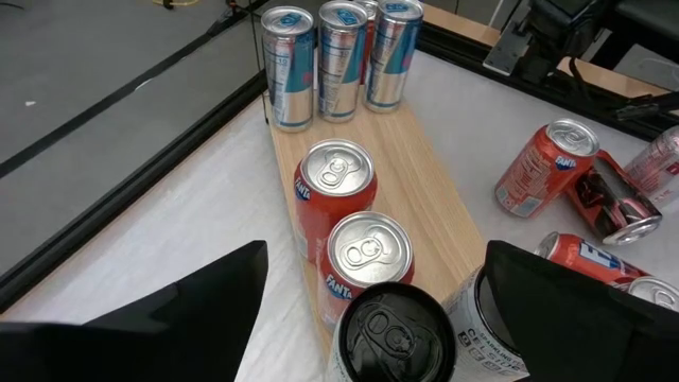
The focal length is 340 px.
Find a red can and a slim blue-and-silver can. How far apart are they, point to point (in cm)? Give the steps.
Red can: at (555, 158), depth ≈ 35.7 cm
Slim blue-and-silver can: at (286, 20), depth ≈ 33.9 cm
Difference across the image ≈ 30.9 cm
Depth difference = 35.7 - 33.9 = 1.8 cm
Straight-line distance = √(difference across the image² + depth difference²) = √(30.9² + 1.8²) = 31.0 cm
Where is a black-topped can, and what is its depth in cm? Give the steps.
Location: (393, 339)
Edge pixels: (335, 332), (452, 332)
Size in the image = 452 - 335 = 117 px
Physical size ≈ 5.4 cm
Distance = focal length × physical size / size in the image = 340 × 5.4 / 117 = 15.7 cm
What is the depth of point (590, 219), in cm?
42.5
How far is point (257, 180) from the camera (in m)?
0.44
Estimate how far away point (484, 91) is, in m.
0.59
